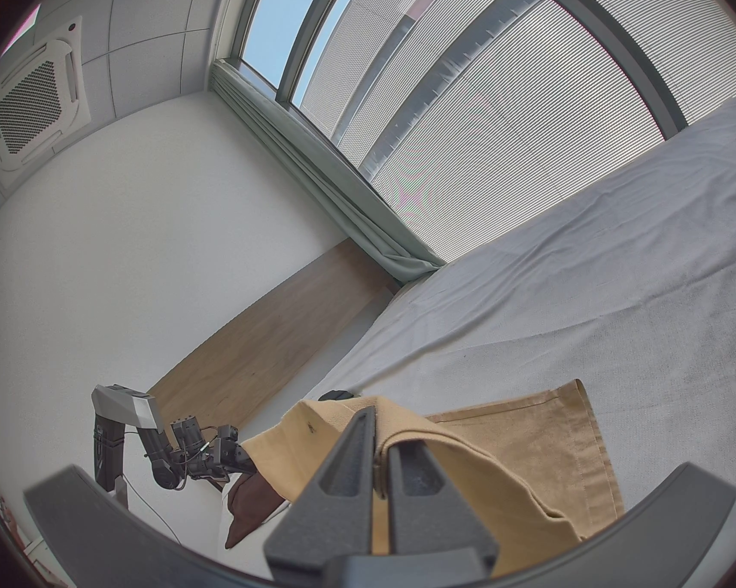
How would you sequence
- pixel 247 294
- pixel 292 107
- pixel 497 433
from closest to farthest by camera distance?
pixel 497 433
pixel 247 294
pixel 292 107

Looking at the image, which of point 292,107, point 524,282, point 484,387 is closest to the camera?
point 484,387

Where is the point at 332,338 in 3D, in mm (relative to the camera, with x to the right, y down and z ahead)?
(-186, 230, 1138)

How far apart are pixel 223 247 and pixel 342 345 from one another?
82.7cm

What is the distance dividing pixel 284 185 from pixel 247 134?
1.893 feet

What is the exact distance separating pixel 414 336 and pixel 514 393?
423mm

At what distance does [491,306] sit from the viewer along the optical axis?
477mm

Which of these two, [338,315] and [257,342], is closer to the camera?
[257,342]

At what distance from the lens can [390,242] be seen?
4.084ft

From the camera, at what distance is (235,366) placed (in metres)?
0.883

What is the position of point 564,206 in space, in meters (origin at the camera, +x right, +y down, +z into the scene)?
(0.683, -0.309, 0.582)

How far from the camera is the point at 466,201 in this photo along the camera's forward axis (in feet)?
3.179

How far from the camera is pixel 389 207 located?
3.888 ft

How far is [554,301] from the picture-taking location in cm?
32.3

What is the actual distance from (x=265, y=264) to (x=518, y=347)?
117.6cm

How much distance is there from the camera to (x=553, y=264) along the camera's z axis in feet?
1.337

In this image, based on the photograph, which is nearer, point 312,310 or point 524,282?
point 524,282

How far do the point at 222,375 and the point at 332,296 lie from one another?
67.5 cm

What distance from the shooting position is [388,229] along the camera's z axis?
3.997ft

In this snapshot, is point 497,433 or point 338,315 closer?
point 497,433

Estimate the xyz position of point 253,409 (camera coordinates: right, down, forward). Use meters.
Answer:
(-0.499, 0.501, 0.847)

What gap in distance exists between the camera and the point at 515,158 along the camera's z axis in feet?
2.399

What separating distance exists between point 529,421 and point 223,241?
1.366m
